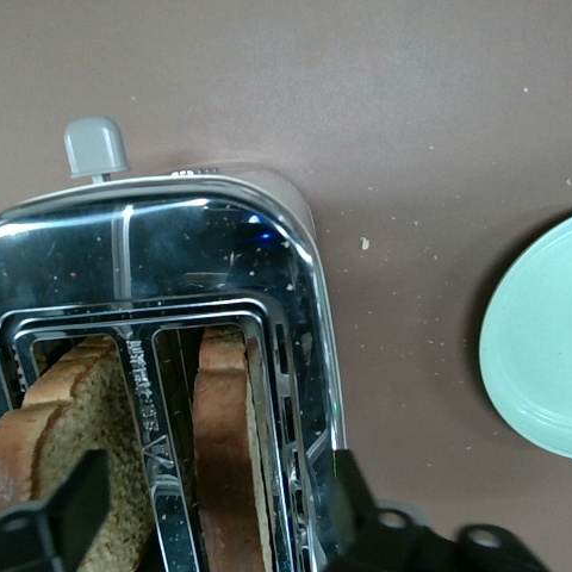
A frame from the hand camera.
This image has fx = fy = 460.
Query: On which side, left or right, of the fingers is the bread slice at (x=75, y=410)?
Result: Left.
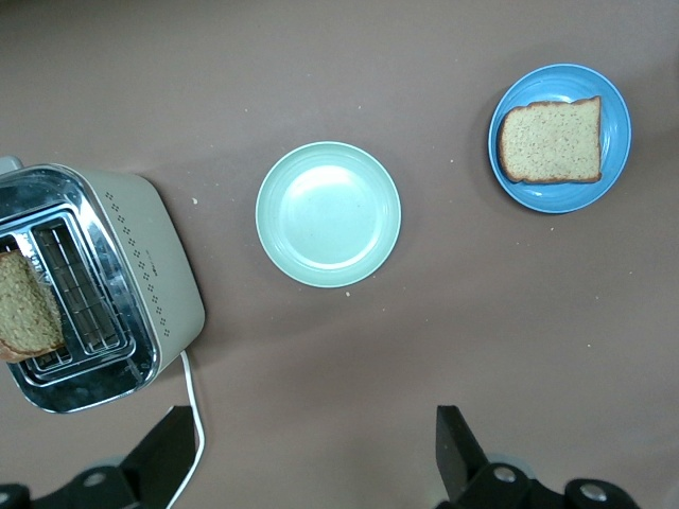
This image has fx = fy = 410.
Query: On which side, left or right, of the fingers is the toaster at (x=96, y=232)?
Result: Left.
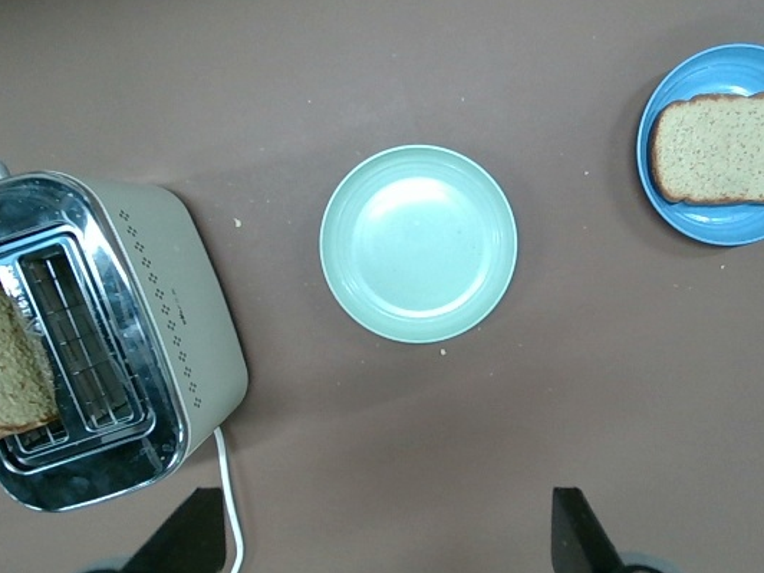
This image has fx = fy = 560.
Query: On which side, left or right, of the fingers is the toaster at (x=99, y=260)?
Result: Left.
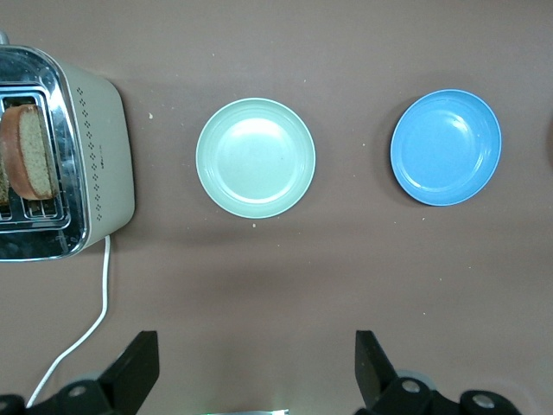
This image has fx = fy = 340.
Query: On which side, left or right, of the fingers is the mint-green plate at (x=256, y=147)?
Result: Left.
